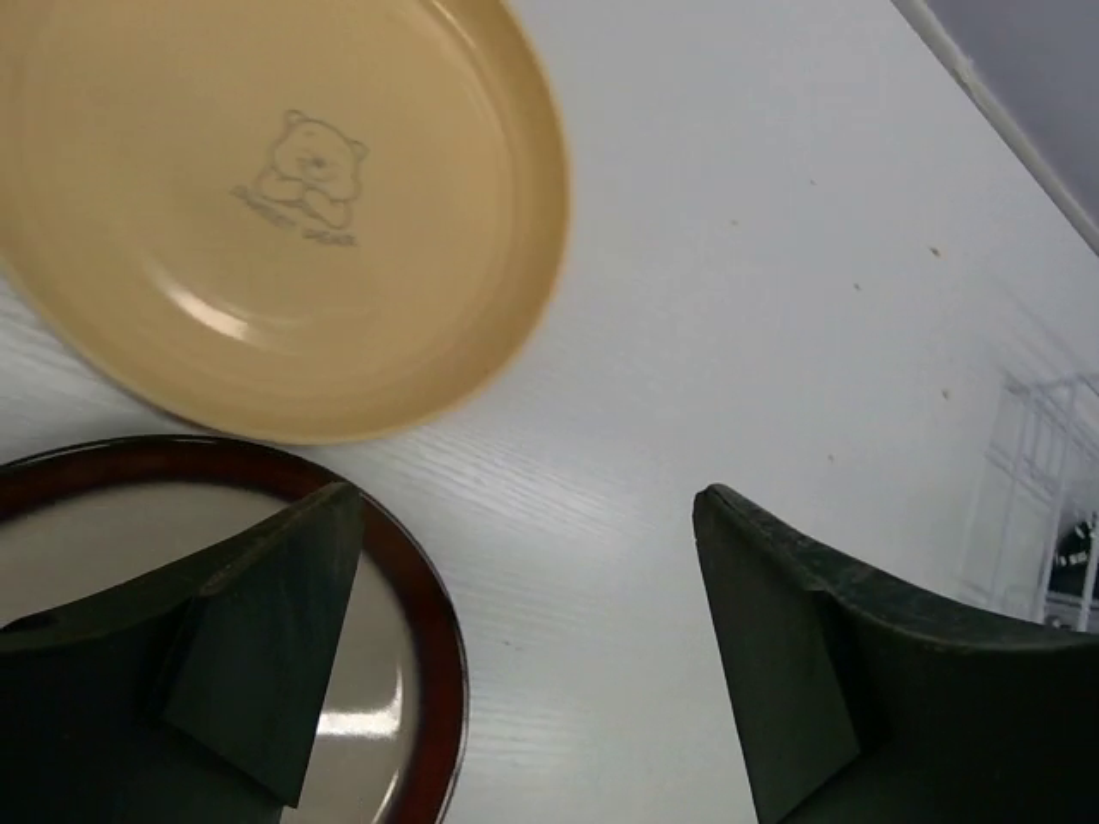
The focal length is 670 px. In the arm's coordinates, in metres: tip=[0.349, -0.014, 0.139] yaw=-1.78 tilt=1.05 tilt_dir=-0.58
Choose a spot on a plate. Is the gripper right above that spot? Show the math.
Plate: at (284, 213)
Going straight down, the gripper lands at: (368, 481)
Offset right in the image ≈ -0.033 m
Offset up in the image ≈ 0.093 m
Image right, in the arm's axes = (cos(yaw), sin(yaw)) = (cos(-1.78), sin(-1.78)) = (-0.208, -0.978)
Image up, in the arm's axes = (-sin(yaw), cos(yaw)) = (0.978, -0.208)
Move = offset right · image right + offset up · image up = -0.033 · (-0.208, -0.978) + 0.093 · (0.978, -0.208) = (0.098, 0.013) m
Target = tip + move = (0.349, -0.014) + (0.098, 0.013) = (0.447, -0.001) m
Distance to move = √(0.098² + 0.013²) = 0.099 m
Lined up (within 0.02 m)? 0.099 ≥ 0.02, so no
